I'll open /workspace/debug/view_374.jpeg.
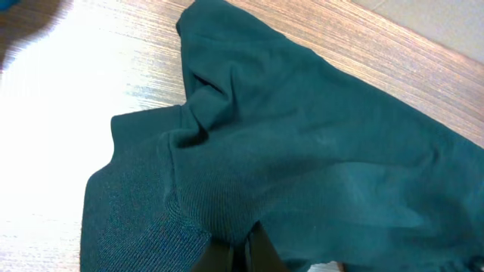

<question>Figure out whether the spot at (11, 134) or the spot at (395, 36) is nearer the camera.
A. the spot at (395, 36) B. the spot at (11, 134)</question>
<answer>B</answer>
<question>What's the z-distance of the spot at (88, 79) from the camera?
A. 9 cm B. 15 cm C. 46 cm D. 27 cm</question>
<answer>D</answer>
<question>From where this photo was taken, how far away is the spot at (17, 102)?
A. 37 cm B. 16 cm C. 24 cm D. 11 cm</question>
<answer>C</answer>
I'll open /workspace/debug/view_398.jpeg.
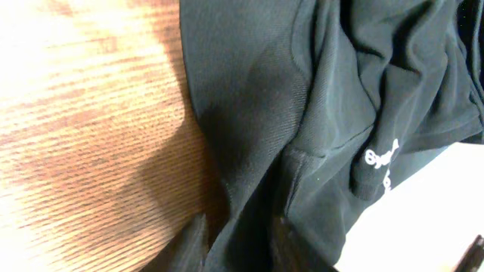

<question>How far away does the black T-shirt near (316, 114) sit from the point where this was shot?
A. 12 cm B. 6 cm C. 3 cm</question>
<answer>A</answer>
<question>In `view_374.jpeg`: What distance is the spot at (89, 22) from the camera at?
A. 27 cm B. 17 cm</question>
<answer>A</answer>
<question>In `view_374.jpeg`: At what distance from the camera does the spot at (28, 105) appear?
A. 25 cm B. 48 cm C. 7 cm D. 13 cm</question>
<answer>A</answer>
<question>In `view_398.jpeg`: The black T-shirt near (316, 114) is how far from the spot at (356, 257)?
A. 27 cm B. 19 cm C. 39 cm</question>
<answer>B</answer>
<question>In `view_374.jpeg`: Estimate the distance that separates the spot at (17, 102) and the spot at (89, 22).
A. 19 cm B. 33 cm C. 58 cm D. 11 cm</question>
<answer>D</answer>
